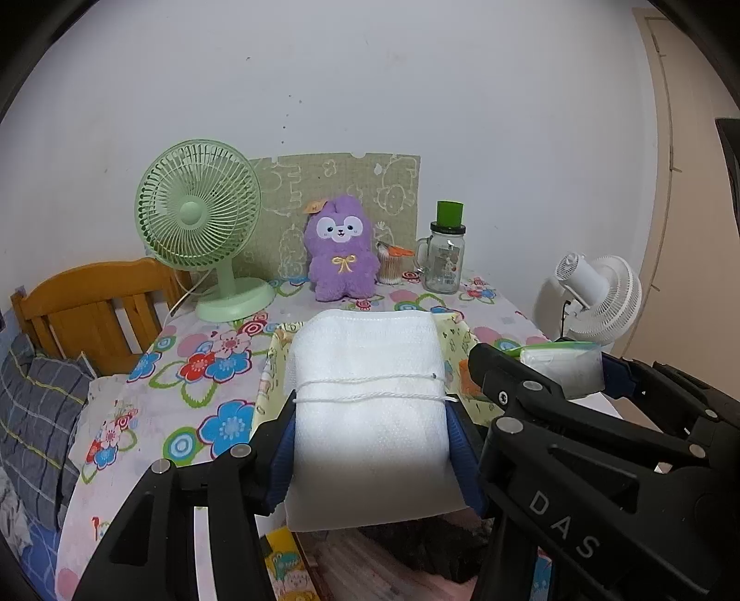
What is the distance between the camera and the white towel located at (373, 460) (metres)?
Roughly 0.087 m.

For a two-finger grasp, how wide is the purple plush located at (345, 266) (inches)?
The purple plush located at (345, 266): about 4.8 in.

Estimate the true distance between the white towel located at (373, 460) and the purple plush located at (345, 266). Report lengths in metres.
About 0.463 m.

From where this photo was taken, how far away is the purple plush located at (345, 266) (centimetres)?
About 52.2 cm.

